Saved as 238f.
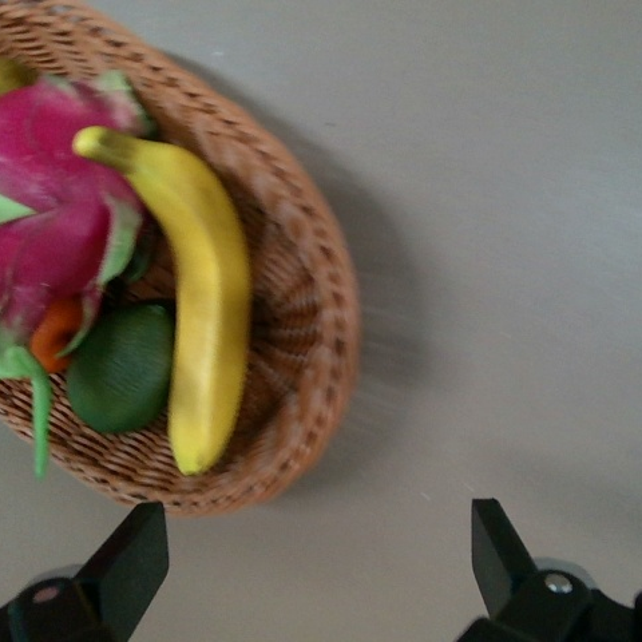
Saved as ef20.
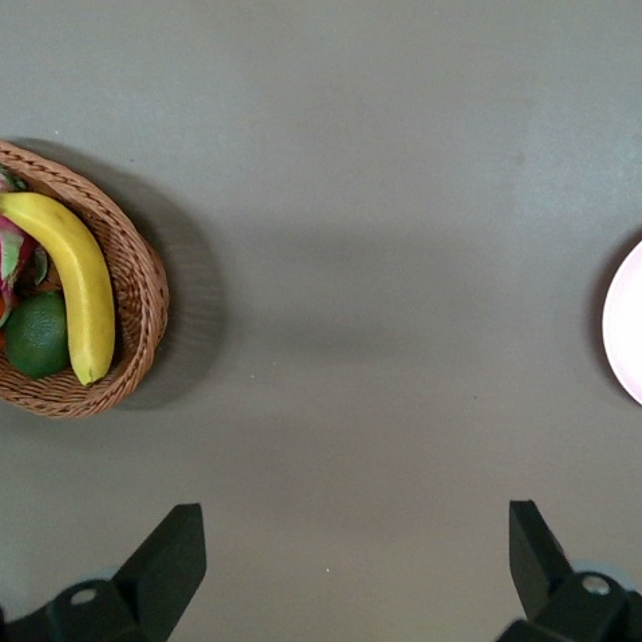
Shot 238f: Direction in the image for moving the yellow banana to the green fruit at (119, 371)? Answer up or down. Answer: down
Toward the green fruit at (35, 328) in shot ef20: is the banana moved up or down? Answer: down
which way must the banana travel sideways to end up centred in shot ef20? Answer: right
